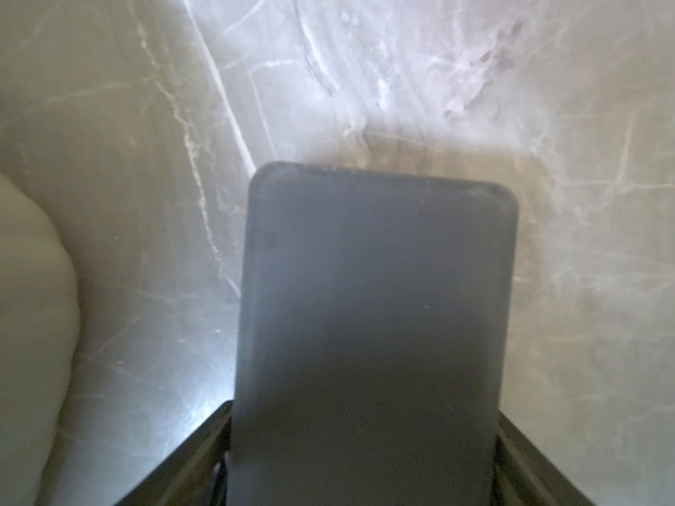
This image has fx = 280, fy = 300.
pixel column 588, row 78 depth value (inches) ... 3.5
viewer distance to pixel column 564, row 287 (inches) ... 3.6
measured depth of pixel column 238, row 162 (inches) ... 3.8
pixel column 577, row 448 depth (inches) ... 3.6
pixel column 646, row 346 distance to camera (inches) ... 3.5
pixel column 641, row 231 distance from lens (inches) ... 3.5
